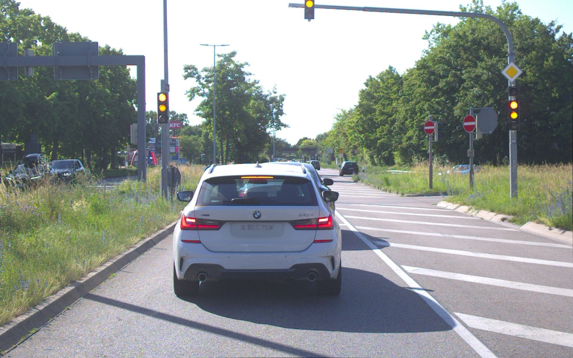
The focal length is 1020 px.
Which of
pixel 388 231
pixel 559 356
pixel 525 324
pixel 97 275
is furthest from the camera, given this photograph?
pixel 388 231

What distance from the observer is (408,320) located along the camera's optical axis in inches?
387

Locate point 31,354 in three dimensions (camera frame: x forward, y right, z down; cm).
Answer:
(805, -199, 140)

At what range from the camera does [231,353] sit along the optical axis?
8.11m

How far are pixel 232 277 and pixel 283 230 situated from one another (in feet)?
2.32

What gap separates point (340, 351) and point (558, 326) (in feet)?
8.05

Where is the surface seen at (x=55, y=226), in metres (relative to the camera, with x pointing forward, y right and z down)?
(16.67, -3.73, 0.83)

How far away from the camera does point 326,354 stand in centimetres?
818

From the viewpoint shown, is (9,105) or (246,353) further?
(9,105)

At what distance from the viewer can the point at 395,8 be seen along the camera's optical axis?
27316 millimetres

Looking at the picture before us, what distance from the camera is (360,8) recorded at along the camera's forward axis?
27171 mm

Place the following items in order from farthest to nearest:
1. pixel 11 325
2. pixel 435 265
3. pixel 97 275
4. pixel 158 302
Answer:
pixel 435 265 > pixel 97 275 > pixel 158 302 > pixel 11 325

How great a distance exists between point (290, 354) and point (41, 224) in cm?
951

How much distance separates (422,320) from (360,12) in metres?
18.5

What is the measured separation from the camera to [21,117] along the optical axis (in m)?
76.0

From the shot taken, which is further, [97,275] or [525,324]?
[97,275]

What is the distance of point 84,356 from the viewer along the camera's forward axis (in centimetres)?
799

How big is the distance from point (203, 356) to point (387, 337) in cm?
172

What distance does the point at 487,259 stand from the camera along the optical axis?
15891mm

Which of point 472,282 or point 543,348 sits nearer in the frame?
point 543,348

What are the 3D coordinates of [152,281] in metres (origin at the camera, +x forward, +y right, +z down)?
(12.71, -1.64, 1.32)

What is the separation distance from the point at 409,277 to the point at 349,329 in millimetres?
3972

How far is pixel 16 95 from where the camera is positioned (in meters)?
75.6
